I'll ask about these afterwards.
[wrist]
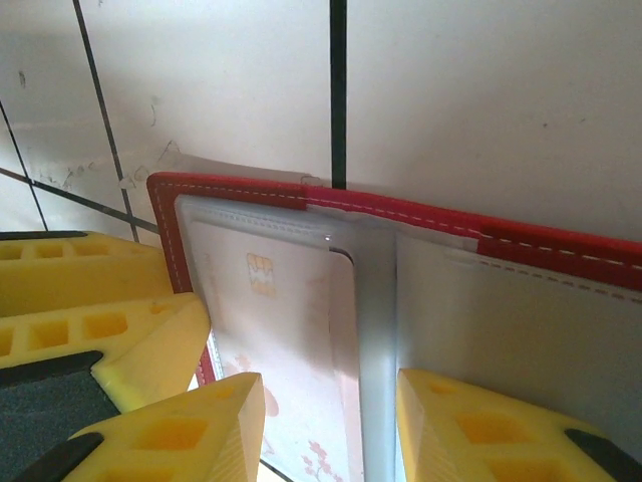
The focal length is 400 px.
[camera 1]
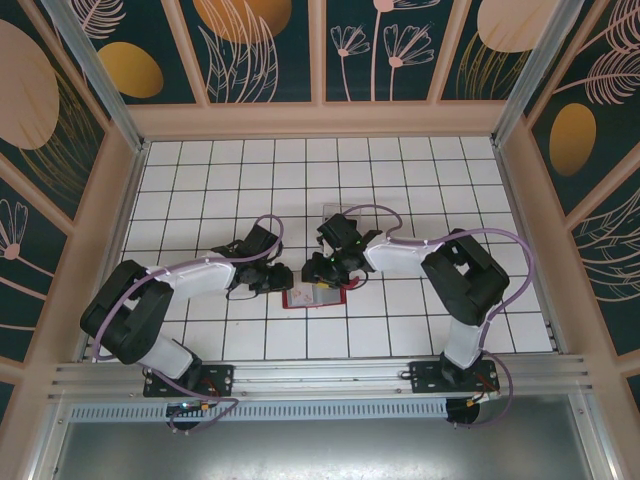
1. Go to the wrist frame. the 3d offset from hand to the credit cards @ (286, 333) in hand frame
Getting the fingertips onto the credit cards @ (286, 333) requires moving 1.1 centimeters to the left, 0.5 centimeters up and 1.5 centimeters forward.
